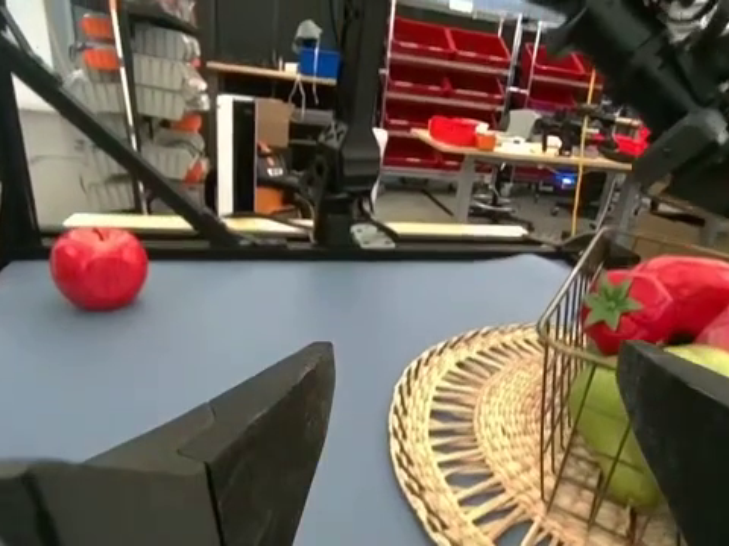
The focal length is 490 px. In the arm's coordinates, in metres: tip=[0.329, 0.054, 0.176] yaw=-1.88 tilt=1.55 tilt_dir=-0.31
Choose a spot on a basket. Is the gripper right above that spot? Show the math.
Basket: at (596, 410)
Where the gripper would land: below the picture
Gap right in the picture ~ 0.108 m
Gap up in the picture ~ 0.169 m
Picture right, in the arm's axes = (cos(yaw), sin(yaw)) = (cos(-1.88), sin(-1.88)) = (-0.304, -0.953)
Picture up, in the arm's axes = (-sin(yaw), cos(yaw)) = (0.953, -0.304)
Move = gap right * picture right + gap up * picture up = 0.108 * (-0.304, -0.953) + 0.169 * (0.953, -0.304) = (0.128, -0.154) m
Goal = tip + move = (0.329, 0.054) + (0.128, -0.154) = (0.457, -0.100) m
Length of the move = sqrt(0.128**2 + (-0.154)**2) = 0.200 m
Lined up (within 0.02 m)? 0.200 >= 0.02, so no
